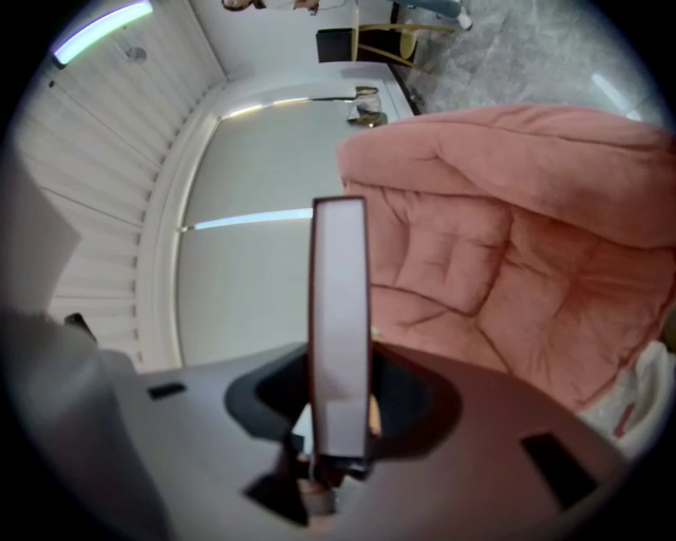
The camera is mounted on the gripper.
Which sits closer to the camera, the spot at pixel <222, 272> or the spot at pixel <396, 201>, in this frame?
The spot at pixel <396, 201>

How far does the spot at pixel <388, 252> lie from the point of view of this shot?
19.3 inches

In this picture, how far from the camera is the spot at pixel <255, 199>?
48.2 inches

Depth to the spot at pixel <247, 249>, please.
46.1 inches

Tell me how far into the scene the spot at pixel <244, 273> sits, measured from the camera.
45.2 inches

